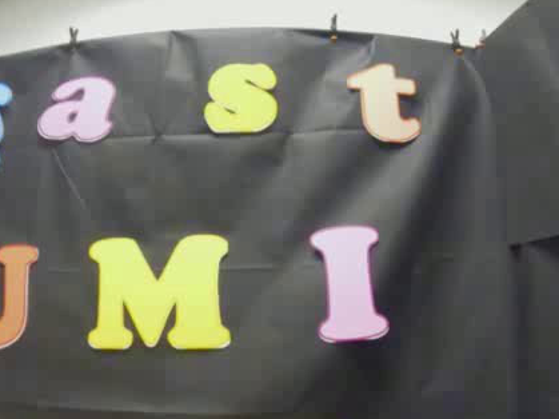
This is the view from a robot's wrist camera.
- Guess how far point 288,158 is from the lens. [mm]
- 1155 mm.
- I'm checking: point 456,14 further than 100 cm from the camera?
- Yes.
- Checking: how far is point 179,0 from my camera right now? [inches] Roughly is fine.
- 66 in.
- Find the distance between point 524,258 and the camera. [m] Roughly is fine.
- 0.97 m.
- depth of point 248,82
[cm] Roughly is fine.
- 124 cm.
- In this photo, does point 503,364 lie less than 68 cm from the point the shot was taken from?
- No.
